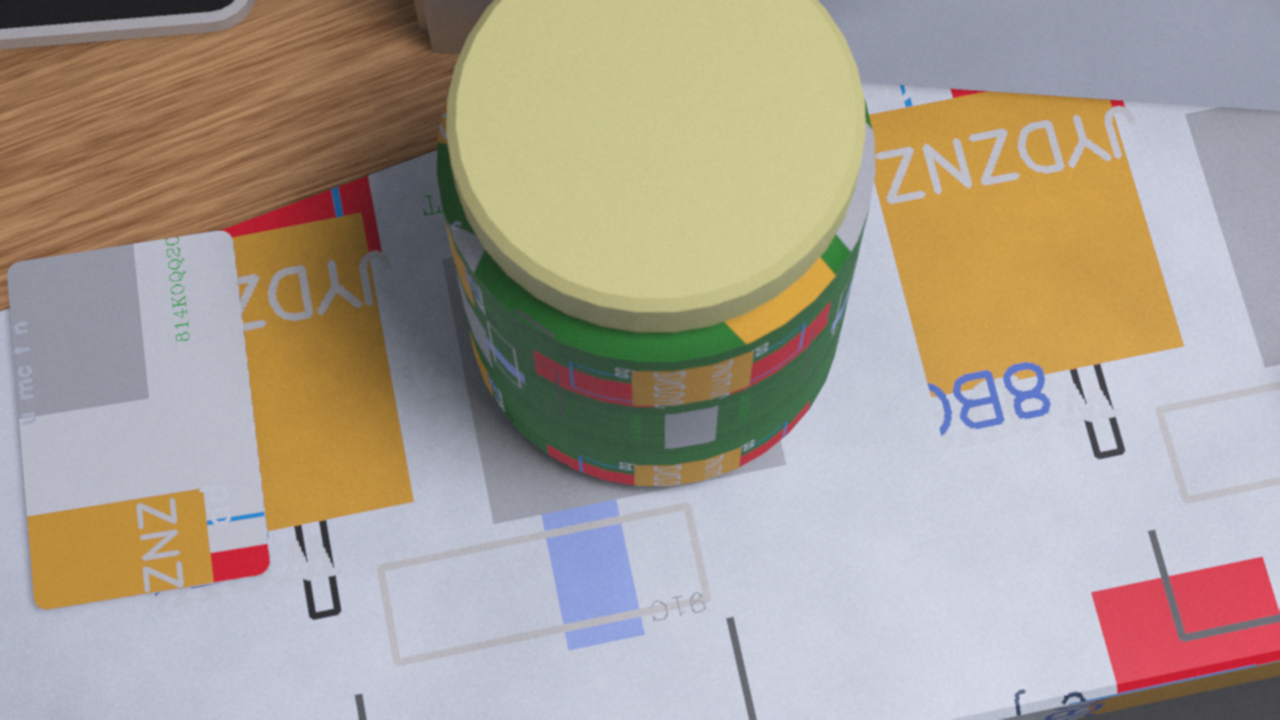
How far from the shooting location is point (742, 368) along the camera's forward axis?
458 mm

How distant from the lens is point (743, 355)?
17.72 inches

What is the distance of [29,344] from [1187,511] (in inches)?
10.76

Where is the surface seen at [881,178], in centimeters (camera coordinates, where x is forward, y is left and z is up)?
(55.7, -5.9, 4.4)

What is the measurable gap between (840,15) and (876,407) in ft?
0.301

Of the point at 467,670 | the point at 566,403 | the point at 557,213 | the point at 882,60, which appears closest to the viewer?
the point at 557,213

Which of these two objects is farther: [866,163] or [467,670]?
[467,670]

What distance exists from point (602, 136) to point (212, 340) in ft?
0.479

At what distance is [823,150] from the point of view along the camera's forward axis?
43.5cm

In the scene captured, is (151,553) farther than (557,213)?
Yes

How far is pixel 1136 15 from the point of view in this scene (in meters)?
0.521

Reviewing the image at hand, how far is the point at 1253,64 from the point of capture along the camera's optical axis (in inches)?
21.22

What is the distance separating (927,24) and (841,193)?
0.114m

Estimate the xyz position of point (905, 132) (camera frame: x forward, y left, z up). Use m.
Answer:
(0.561, -0.065, 0.056)

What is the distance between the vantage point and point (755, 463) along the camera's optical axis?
53.4 centimetres

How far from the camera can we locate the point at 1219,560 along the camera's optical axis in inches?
20.69

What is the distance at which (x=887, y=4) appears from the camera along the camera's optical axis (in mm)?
525
